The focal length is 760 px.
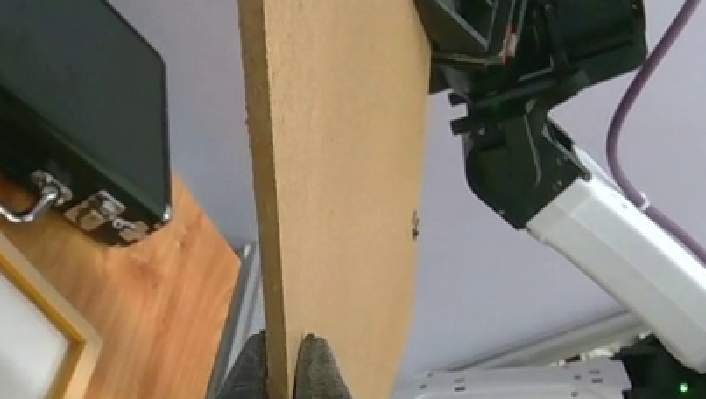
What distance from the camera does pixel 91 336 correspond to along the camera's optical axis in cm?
52.6

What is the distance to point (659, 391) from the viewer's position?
0.563 m

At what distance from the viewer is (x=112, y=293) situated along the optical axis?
60.2cm

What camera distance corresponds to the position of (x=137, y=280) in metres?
0.643

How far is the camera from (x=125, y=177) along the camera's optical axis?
22.28 inches

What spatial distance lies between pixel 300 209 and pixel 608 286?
0.446 m

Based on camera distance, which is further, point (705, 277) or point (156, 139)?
point (156, 139)

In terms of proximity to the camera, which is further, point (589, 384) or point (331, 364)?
point (589, 384)

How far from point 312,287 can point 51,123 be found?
0.424m

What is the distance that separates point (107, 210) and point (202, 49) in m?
0.269

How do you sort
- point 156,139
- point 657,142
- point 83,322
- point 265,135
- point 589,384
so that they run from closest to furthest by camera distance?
1. point 265,135
2. point 83,322
3. point 589,384
4. point 156,139
5. point 657,142

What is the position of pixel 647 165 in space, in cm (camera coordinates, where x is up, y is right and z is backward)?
(3.4, 30.9, -83.2)

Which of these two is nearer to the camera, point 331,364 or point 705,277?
point 331,364

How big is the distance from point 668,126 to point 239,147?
0.451 meters

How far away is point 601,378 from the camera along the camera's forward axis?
58.8 centimetres

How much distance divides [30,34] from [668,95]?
60.2cm

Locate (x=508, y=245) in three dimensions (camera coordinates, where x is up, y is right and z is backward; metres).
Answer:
(-0.056, 0.182, -0.911)

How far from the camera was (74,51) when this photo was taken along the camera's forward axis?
57.4cm

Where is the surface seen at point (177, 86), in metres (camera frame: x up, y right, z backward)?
(0.120, -0.188, -0.805)

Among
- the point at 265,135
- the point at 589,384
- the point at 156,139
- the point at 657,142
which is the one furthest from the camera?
the point at 657,142

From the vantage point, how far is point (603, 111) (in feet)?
2.600

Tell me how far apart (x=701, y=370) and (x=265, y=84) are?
529 mm

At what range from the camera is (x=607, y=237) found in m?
0.511
